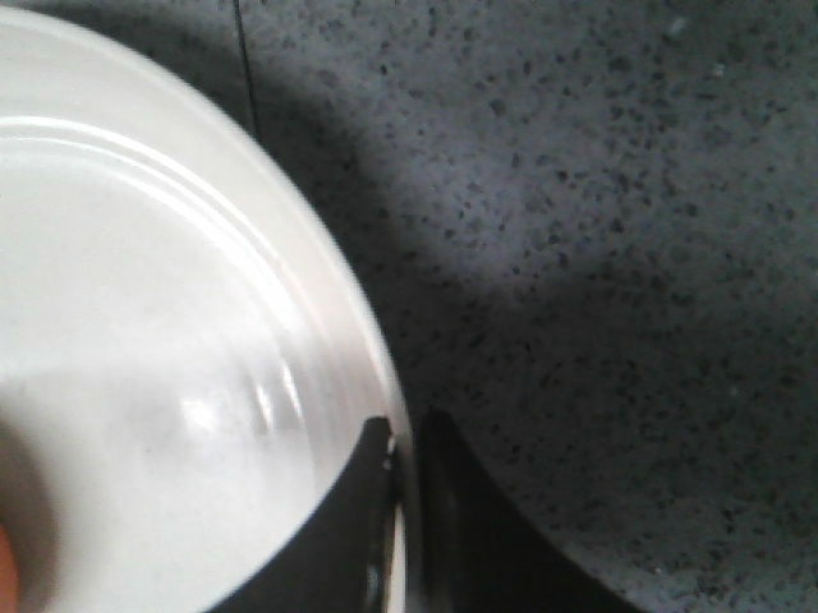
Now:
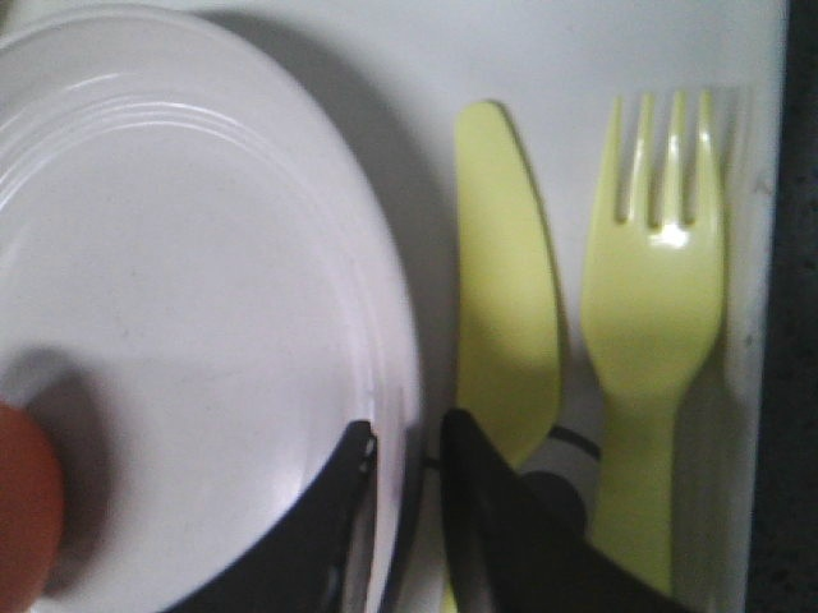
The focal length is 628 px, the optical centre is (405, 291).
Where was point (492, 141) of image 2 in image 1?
out of view
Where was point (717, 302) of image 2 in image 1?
out of view
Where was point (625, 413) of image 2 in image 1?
out of view
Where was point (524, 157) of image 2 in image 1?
out of view
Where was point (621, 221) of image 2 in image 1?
out of view
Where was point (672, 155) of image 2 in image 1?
out of view
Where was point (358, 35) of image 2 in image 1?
out of view
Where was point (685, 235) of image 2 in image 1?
out of view
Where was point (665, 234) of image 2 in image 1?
out of view
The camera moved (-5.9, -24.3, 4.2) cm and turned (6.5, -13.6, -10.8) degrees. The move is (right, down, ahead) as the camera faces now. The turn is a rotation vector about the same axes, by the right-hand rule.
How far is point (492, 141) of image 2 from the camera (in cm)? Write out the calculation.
In image 1: out of view, so can't triangulate
Estimated depth: about 13.8 cm
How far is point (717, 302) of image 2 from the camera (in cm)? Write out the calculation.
In image 1: out of view, so can't triangulate
Estimated depth: about 11.5 cm
